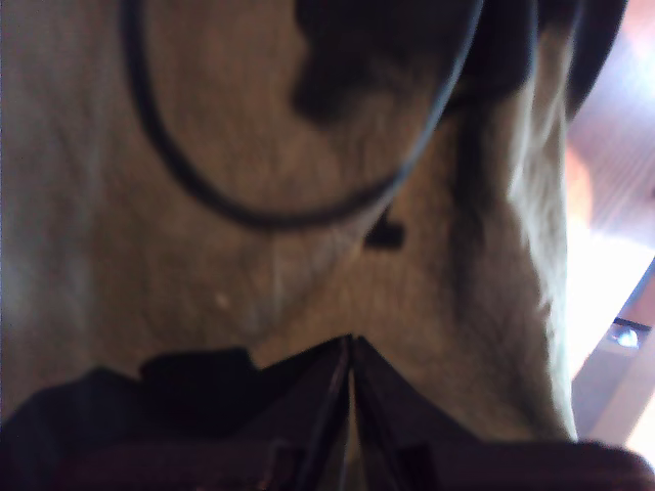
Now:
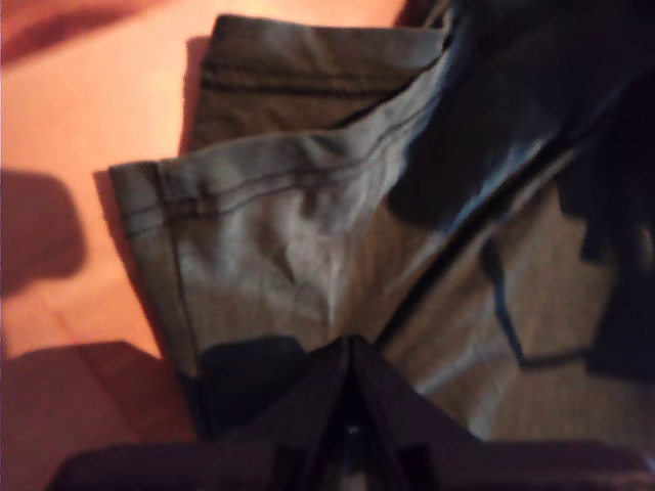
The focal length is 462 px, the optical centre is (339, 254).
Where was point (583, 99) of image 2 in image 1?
out of view
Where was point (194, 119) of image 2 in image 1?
out of view
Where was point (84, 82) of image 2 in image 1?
out of view
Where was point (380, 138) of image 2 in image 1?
out of view
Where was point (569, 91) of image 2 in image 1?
out of view
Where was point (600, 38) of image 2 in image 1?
out of view
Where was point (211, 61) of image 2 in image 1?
out of view
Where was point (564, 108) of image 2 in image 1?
out of view
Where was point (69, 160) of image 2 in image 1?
out of view
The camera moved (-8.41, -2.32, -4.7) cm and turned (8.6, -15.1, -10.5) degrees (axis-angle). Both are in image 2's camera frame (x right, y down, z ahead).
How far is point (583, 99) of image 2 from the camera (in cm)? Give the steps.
Same point in image 1: out of view, so can't triangulate
Depth ≈ 15.5 cm
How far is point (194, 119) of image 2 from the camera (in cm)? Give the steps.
Same point in image 1: out of view, so can't triangulate
Depth ≈ 11.1 cm
